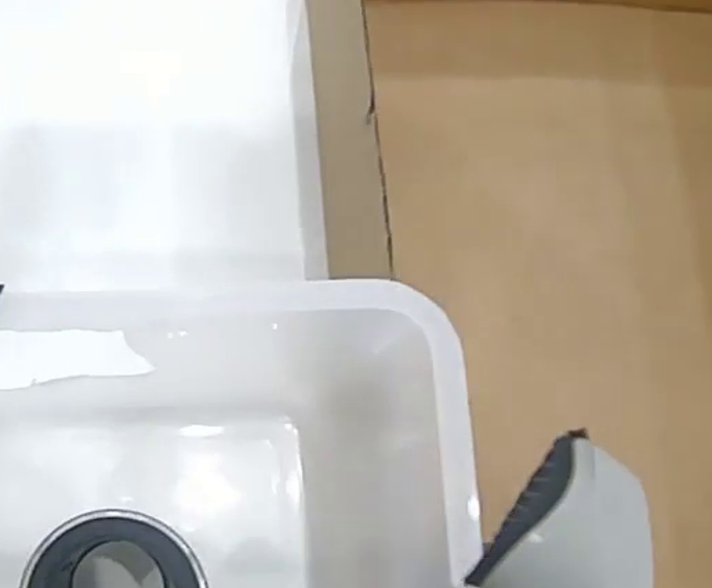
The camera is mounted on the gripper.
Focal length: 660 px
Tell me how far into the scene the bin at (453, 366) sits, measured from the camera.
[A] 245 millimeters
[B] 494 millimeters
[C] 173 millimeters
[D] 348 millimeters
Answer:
[C]
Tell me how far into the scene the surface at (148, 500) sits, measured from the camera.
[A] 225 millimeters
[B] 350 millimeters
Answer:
[A]
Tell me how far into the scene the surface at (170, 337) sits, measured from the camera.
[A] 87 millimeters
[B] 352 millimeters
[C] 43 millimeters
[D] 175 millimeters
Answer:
[D]
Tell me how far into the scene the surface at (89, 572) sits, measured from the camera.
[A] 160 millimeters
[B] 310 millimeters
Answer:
[A]
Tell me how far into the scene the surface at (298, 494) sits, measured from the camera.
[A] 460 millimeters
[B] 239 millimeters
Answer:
[B]
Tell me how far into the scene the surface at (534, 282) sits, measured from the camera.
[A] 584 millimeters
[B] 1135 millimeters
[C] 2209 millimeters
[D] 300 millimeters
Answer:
[D]
